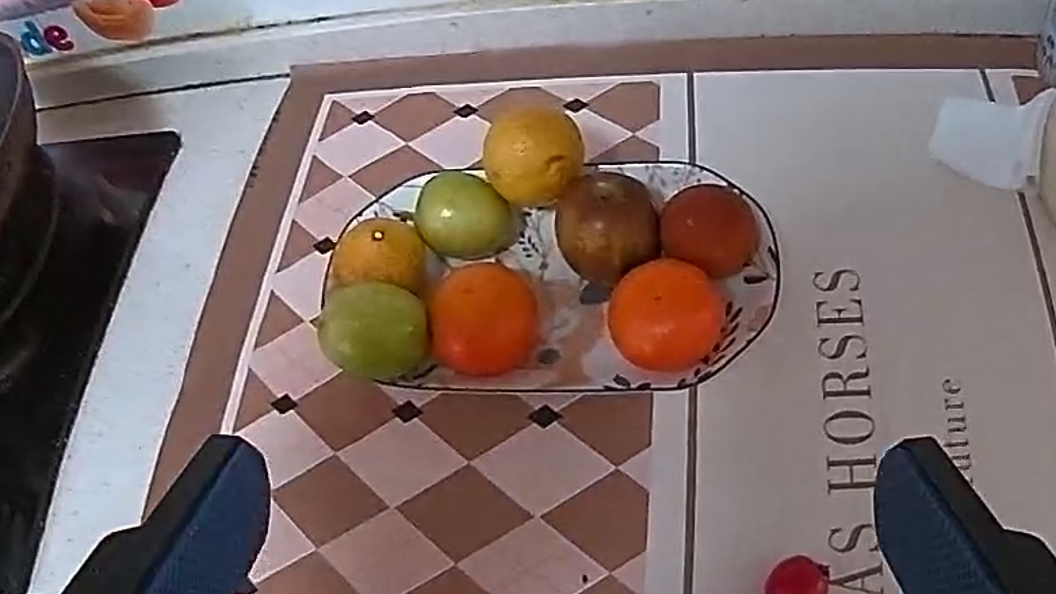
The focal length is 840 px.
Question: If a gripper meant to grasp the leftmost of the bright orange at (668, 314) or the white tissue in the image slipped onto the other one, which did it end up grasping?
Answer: the white tissue

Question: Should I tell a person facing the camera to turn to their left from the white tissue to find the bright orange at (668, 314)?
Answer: no

